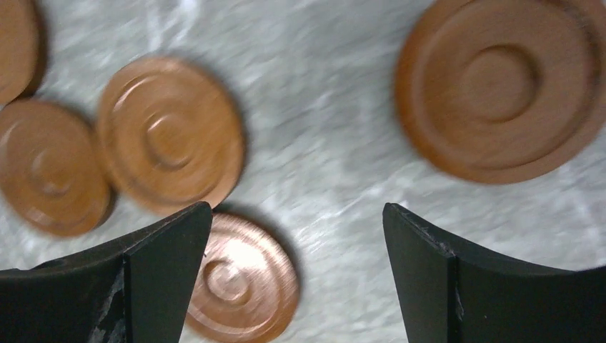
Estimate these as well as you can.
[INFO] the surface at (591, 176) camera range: 0.172 m
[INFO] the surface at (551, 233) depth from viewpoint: 0.183 m
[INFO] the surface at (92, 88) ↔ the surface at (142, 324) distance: 0.199 m
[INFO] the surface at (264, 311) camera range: 0.227 m
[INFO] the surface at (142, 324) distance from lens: 0.090 m
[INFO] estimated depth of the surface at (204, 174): 0.210 m
